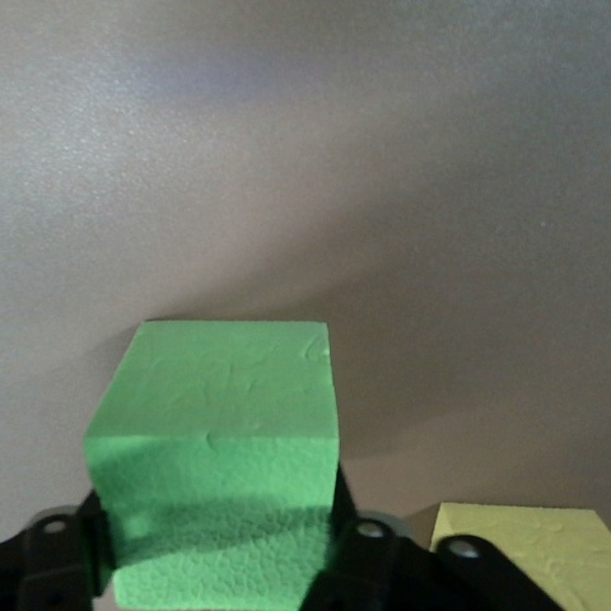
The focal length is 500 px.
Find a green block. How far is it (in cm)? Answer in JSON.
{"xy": [211, 435], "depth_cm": 11.5}
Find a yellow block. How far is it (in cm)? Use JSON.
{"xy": [565, 547], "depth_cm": 17.7}
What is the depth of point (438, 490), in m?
0.194
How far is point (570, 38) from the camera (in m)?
0.129
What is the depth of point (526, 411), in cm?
17.8
